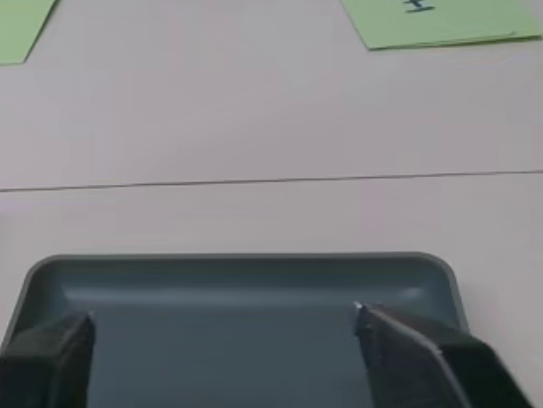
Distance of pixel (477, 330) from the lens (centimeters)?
15.7 cm
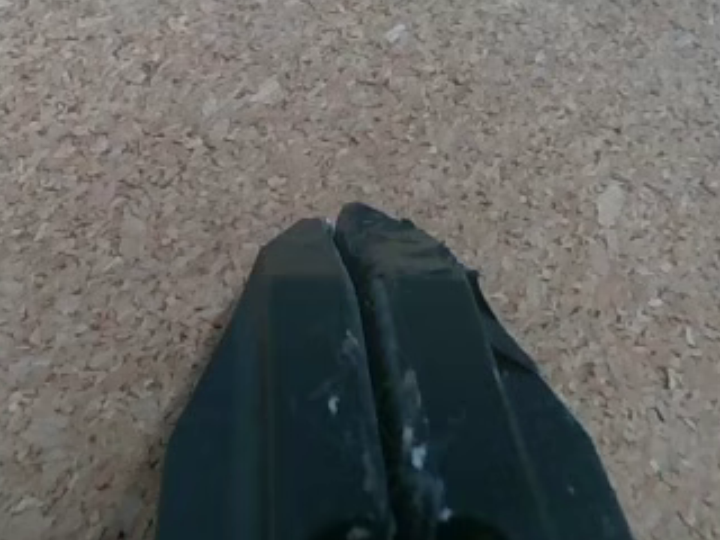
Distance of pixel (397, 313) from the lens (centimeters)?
7.5 cm
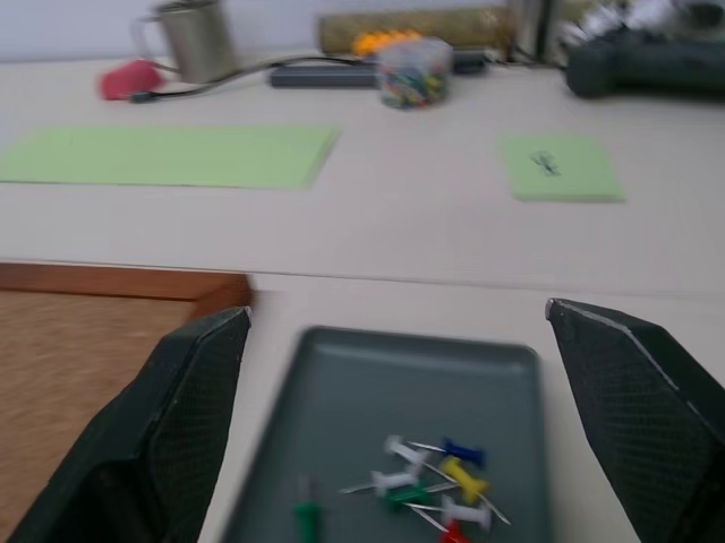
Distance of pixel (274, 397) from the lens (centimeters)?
17.8 cm
